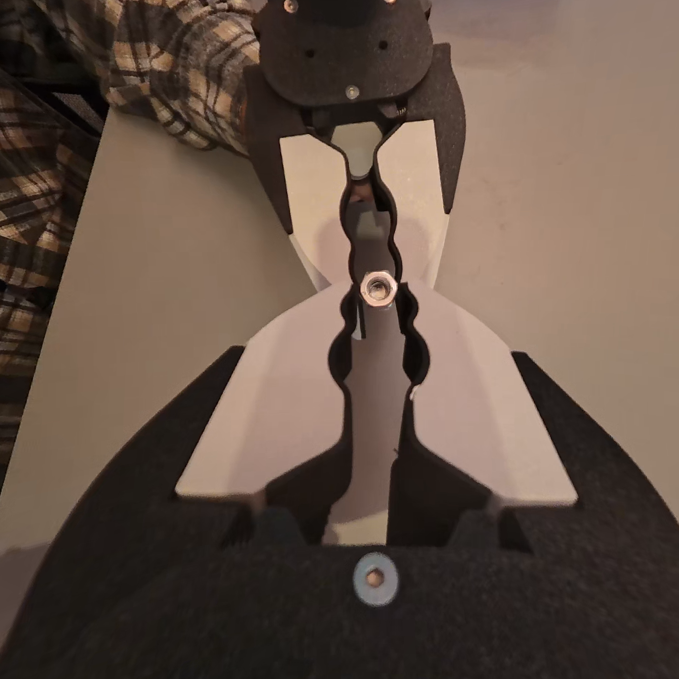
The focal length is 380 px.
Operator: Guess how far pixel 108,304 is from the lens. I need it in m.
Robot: 0.305
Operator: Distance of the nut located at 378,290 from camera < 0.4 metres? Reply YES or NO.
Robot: YES
